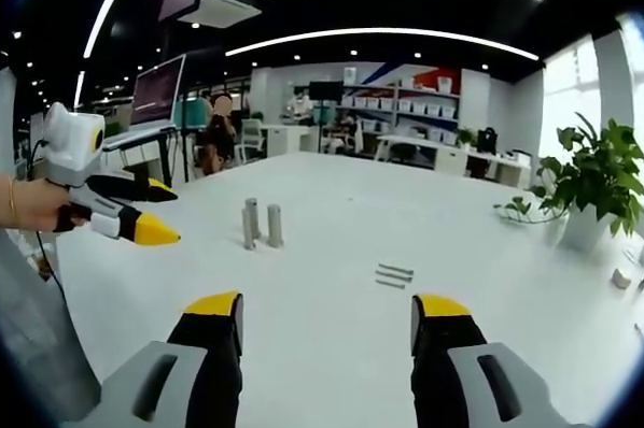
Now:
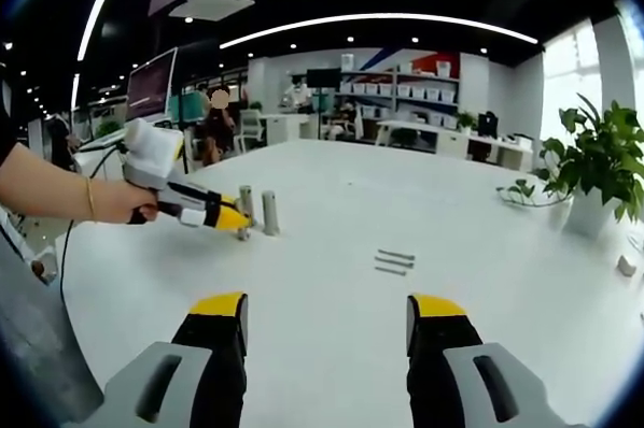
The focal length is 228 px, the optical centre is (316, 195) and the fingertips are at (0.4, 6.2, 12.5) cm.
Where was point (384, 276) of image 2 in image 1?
[384, 289]
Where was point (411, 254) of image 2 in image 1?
[410, 269]
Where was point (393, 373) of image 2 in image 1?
[392, 380]
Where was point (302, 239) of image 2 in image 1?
[304, 251]
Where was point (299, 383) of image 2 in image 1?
[299, 388]
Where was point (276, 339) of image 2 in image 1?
[276, 346]
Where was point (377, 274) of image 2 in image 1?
[377, 287]
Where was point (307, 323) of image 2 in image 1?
[308, 331]
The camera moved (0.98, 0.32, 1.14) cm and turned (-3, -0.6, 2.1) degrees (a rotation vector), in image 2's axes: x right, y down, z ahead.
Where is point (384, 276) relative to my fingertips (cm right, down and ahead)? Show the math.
Match in image 1: (384, 289)
Lens distortion: small
Without the rotation = (384, 289) rotated by (3, 0.6, -2.1) degrees = (388, 273)
Disparity in x = 388 - 384 = 4 px, too small to triangulate
Depth ≈ 25.5 cm
Right of the camera ≈ 8.3 cm
Down from the camera ≈ 9.7 cm
Offset = (right, down, depth) - fingertips = (8.3, 9.7, 25.5) - (0.4, 6.2, 12.5) = (7.9, 3.5, 13.0) cm
Between the fingers? no
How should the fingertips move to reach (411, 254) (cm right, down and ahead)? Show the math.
Match in image 1: (410, 269)
Lens distortion: small
Without the rotation = (410, 269) rotated by (3, 0.6, -2.1) degrees = (414, 253)
Disparity in x = 414 - 411 = 3 px, too small to triangulate
Depth ≈ 29.4 cm
Right of the camera ≈ 13.5 cm
Down from the camera ≈ 8.3 cm
Offset = (right, down, depth) - fingertips = (13.5, 8.3, 29.4) - (0.4, 6.2, 12.5) = (13.1, 2.1, 16.9) cm
Between the fingers? no
